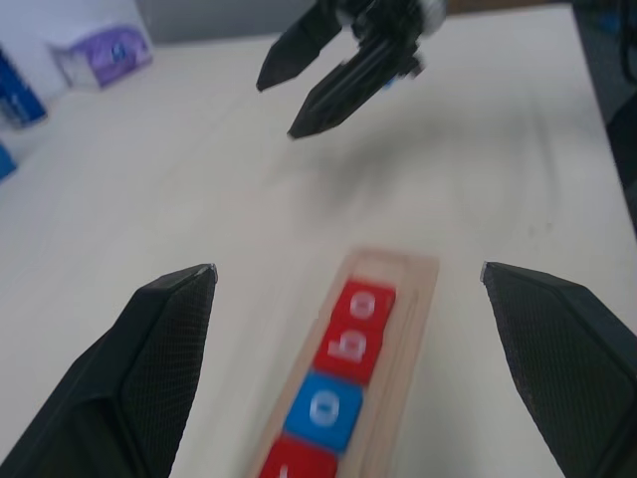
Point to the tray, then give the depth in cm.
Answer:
(418, 289), 22.2 cm

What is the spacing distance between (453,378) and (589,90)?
30.1 centimetres

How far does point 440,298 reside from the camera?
219 mm

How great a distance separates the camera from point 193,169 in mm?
363

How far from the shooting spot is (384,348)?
0.653 ft

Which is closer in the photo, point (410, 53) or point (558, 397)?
point (558, 397)

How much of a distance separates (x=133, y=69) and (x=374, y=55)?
58.3 centimetres

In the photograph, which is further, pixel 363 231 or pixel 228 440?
pixel 363 231

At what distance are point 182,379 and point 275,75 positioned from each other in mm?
241

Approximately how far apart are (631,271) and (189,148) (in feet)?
1.204

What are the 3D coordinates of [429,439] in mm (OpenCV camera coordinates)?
(48, 87, 170)

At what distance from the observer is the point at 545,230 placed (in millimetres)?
238

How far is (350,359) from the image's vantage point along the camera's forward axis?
0.191 m

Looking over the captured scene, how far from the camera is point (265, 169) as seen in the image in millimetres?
339

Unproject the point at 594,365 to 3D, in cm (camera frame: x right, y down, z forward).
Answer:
(4.6, 2.1, 6.4)

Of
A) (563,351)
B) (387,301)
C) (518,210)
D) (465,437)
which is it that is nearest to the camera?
(563,351)

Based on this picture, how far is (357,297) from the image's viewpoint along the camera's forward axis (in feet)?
0.711

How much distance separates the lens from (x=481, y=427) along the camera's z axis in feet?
0.557
